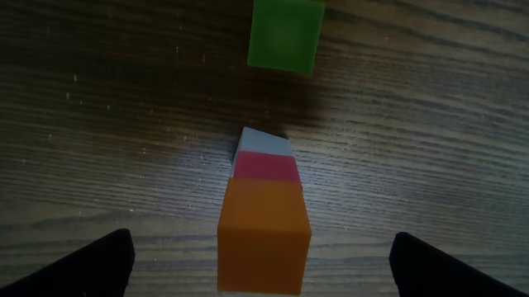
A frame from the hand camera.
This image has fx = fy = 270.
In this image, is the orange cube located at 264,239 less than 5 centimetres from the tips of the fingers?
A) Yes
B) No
A)
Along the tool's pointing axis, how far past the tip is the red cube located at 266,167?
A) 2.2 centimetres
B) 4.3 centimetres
A)
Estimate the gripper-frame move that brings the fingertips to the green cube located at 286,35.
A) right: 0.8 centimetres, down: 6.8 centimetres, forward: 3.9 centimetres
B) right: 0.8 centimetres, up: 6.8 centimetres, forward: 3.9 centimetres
B)
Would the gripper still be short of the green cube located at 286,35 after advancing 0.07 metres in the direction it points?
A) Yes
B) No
B)
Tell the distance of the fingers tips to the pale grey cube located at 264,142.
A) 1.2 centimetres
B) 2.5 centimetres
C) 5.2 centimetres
C)
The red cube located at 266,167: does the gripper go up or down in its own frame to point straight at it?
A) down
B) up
B)
